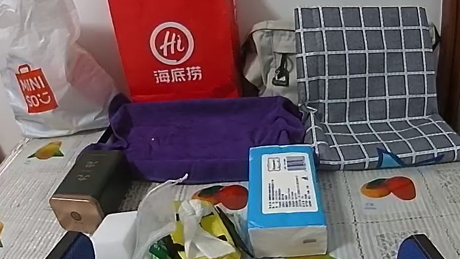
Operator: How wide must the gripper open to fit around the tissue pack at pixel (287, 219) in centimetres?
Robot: Approx. 8.5 cm
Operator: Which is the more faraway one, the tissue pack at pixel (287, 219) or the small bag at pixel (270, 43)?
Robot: The small bag
